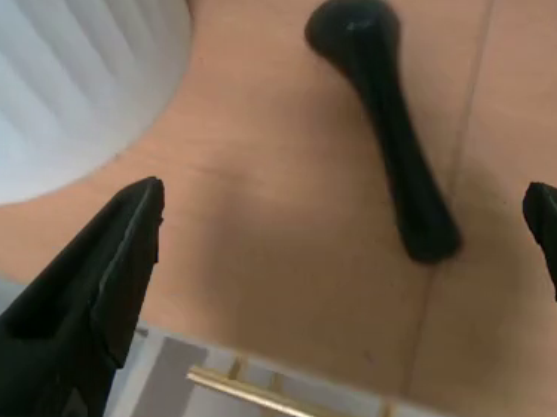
the black spoon at column 386, row 125 camera distance - 208 millimetres
direct distance point column 195, row 104–the black spoon at column 386, row 125 - 96 millimetres
nearer item, point column 358, row 229 vs point column 290, row 6 - point column 358, row 229
